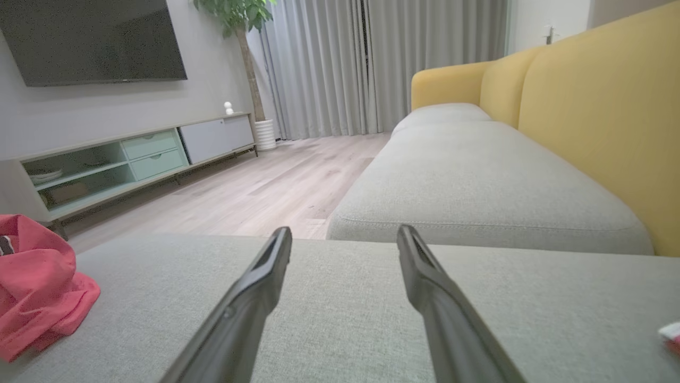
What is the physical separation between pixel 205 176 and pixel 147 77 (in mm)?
898

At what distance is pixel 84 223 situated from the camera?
170.9 centimetres

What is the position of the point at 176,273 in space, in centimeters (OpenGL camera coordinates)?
(-21.0, -7.7, -33.3)

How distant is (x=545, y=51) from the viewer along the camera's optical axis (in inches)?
39.74

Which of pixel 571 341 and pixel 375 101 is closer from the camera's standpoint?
pixel 571 341

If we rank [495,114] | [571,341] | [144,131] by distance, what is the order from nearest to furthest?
[571,341] < [495,114] < [144,131]

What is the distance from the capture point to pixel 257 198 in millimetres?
1692

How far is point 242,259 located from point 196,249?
102 millimetres

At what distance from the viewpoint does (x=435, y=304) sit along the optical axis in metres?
0.07

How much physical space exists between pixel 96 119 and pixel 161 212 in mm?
915

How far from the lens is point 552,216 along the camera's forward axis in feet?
1.36

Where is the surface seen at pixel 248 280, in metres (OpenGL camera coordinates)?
(-0.028, -0.021, -0.080)

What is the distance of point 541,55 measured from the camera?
103.4cm

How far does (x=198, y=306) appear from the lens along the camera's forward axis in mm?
264

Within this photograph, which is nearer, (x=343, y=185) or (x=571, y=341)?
(x=571, y=341)

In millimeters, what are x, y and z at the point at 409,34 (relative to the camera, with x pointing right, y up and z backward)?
(802, 2059, -2971)

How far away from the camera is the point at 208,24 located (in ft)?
8.84

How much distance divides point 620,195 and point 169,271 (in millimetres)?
790

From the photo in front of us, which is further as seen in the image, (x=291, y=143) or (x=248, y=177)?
(x=291, y=143)

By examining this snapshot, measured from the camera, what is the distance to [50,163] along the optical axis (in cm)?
154.2

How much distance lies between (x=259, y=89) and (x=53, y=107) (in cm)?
217.6

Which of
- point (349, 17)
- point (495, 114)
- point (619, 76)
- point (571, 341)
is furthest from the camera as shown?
point (349, 17)

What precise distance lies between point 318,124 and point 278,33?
49.59 inches
